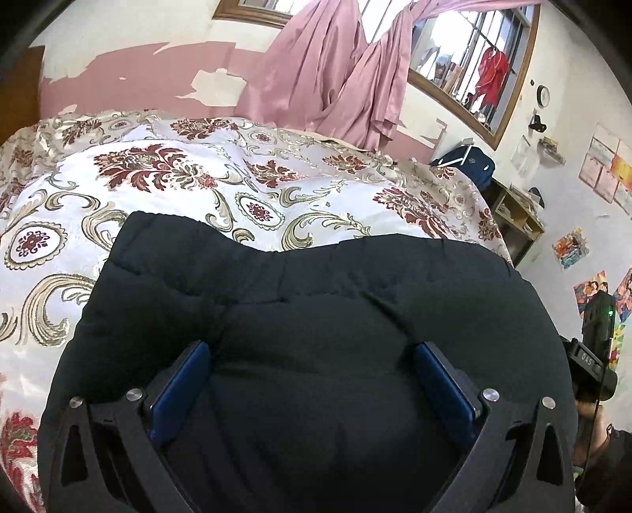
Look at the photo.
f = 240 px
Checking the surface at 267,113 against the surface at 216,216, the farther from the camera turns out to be the surface at 267,113.
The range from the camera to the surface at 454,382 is 0.074m.
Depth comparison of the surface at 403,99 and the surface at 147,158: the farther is the surface at 403,99.
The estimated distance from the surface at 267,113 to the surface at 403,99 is 0.598m.
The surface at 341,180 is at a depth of 0.421m.
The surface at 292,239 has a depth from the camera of 0.319m.
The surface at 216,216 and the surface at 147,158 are 0.142m apart.
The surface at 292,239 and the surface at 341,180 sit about 0.181m from each other.
